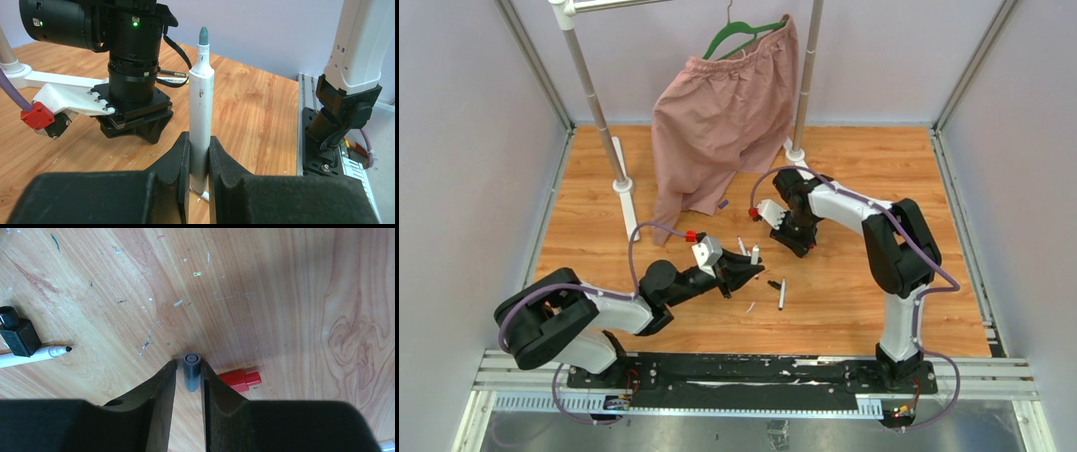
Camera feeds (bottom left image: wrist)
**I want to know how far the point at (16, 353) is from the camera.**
13.3 cm or so.

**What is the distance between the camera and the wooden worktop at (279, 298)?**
Close to 11.2 cm.

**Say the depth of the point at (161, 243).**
Roughly 9.6 cm.

